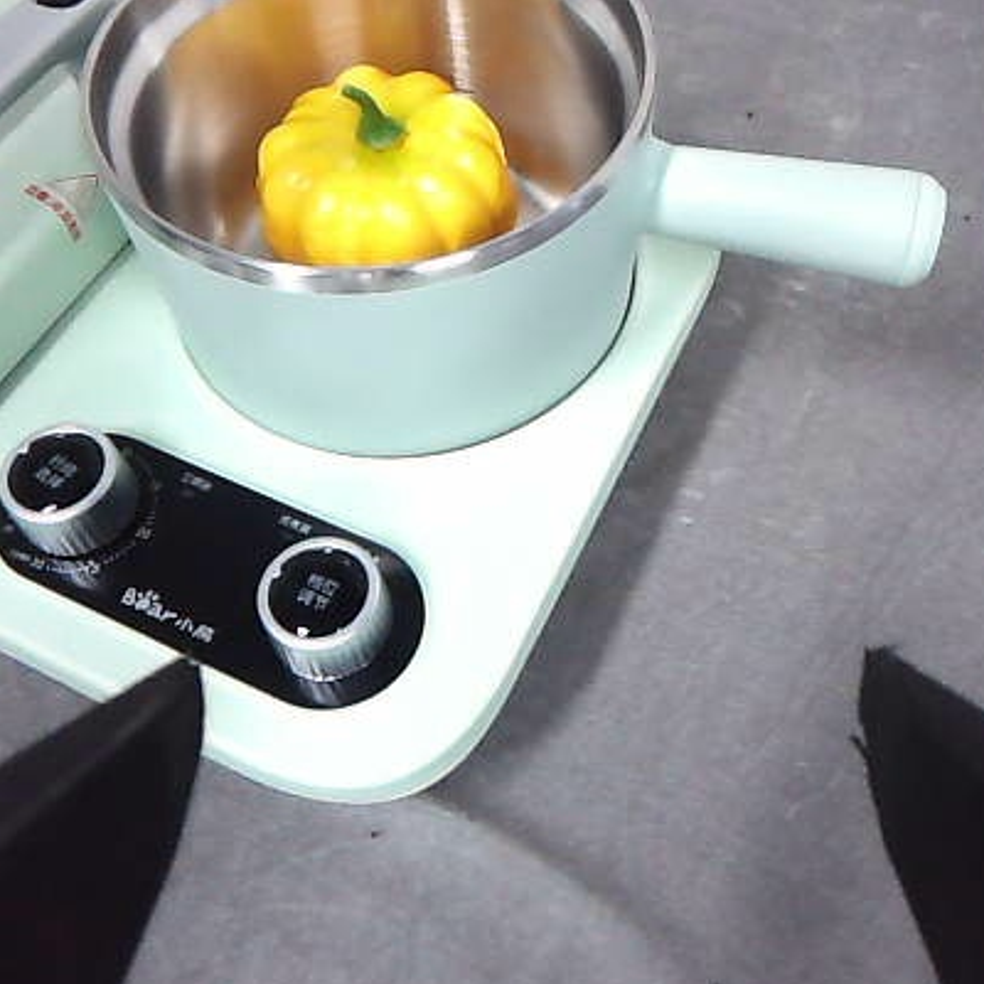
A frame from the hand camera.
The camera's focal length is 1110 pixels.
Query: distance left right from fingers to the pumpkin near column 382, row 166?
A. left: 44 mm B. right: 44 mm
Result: A
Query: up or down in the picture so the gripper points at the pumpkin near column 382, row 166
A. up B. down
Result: A
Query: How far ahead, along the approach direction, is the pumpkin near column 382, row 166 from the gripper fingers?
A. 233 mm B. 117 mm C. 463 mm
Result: A
